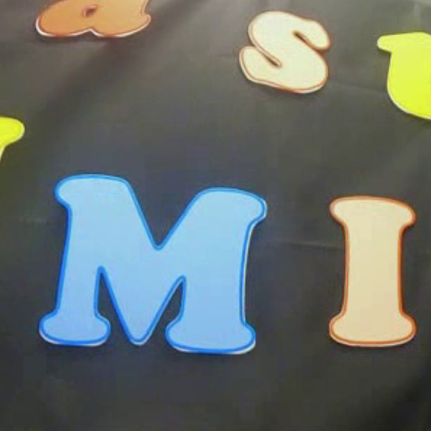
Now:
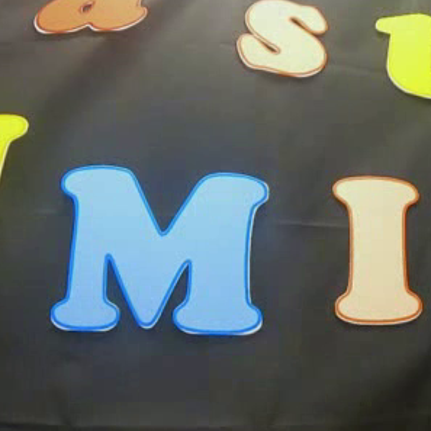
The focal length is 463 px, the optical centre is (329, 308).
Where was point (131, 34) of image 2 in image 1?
[133, 41]
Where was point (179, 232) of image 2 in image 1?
[174, 247]
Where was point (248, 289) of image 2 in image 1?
[242, 307]
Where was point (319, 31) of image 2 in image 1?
[322, 46]
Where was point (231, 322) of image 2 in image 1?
[224, 341]
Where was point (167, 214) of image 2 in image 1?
[163, 227]
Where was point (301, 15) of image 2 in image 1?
[304, 29]
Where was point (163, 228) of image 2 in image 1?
[158, 242]
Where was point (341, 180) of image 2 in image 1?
[339, 199]
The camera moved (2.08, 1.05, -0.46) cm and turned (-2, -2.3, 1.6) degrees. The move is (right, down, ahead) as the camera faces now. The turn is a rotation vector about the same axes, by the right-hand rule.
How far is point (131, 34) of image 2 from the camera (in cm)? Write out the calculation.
In image 1: (133, 41)
Lens distortion: too large to triangulate
Depth by eye: about 66.3 cm
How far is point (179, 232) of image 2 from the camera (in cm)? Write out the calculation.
In image 1: (174, 247)
Lens distortion: too large to triangulate
Depth by eye: about 68.9 cm
